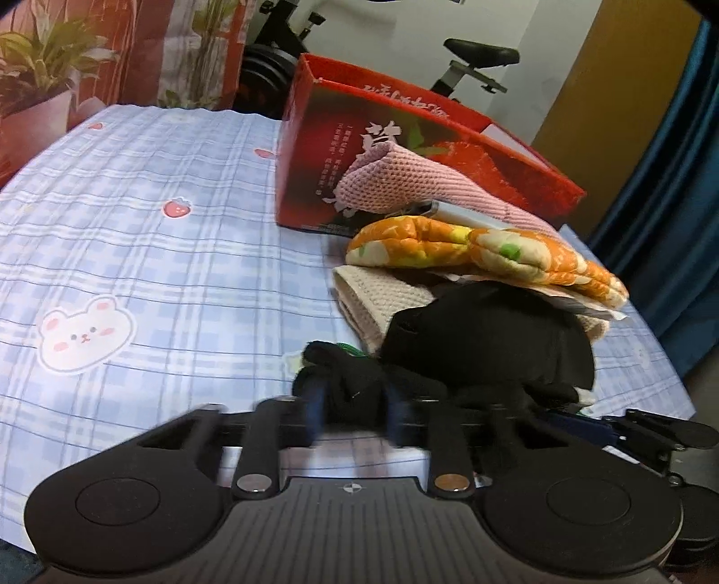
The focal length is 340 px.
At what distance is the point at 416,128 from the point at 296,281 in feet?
0.474

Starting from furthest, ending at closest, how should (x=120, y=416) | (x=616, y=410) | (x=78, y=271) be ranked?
1. (x=616, y=410)
2. (x=78, y=271)
3. (x=120, y=416)

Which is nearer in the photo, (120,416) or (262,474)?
(262,474)

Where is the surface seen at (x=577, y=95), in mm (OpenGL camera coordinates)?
(543, 508, -561)

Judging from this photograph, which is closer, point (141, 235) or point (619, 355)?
point (141, 235)

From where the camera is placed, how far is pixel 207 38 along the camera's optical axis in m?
0.557

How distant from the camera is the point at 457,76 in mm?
837

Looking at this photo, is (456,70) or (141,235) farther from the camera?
(456,70)

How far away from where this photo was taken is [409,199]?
0.216 m

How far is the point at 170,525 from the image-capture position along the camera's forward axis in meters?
0.043

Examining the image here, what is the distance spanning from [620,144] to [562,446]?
0.962 m

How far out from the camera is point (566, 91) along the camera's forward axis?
1.915 feet

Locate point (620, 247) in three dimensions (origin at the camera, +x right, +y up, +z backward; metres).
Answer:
(0.789, 0.167, -0.751)

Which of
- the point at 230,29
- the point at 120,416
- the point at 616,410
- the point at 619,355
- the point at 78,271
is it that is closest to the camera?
the point at 120,416

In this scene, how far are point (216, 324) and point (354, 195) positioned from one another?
0.396ft

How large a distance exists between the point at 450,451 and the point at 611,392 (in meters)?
0.319

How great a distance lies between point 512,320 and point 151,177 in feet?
1.072

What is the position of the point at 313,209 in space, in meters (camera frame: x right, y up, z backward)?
(-0.033, 0.078, -0.265)

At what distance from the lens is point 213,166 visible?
12.23 inches

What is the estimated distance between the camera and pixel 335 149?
22.8 cm

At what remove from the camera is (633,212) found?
683 mm

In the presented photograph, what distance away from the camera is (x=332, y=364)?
0.460ft

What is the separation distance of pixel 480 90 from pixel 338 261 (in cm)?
126.3
